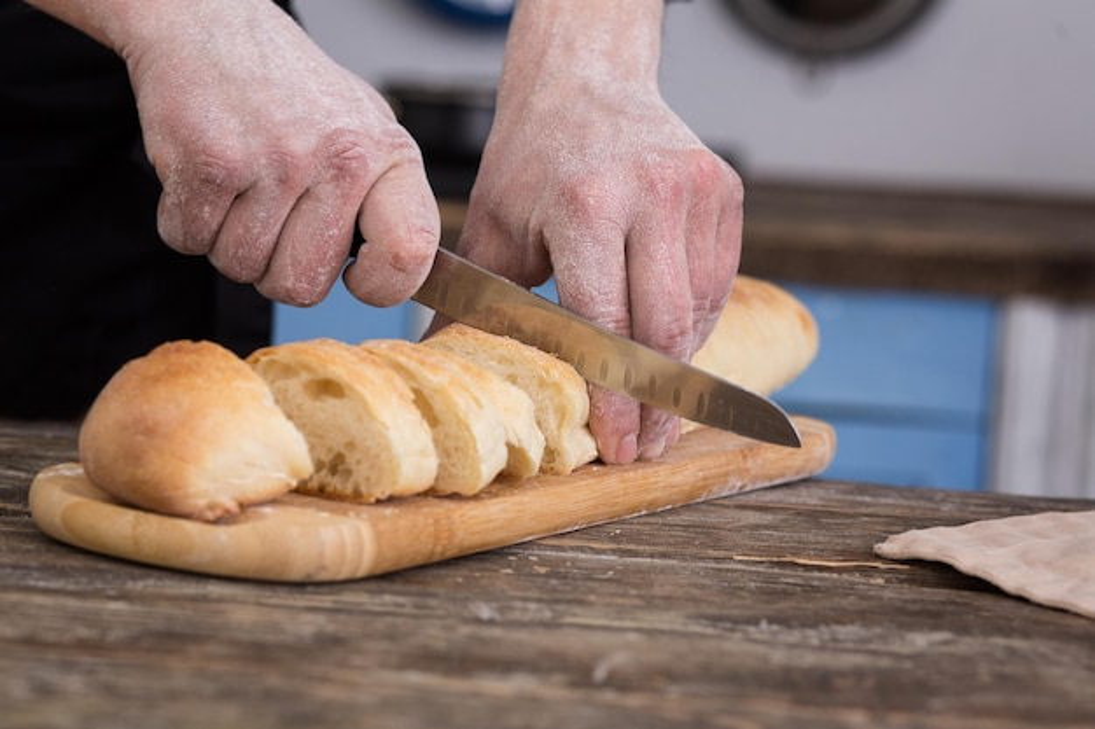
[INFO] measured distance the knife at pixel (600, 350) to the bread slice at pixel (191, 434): 18.1 centimeters
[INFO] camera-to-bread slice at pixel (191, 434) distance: 70.4 centimeters
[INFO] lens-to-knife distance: 82.5 centimeters
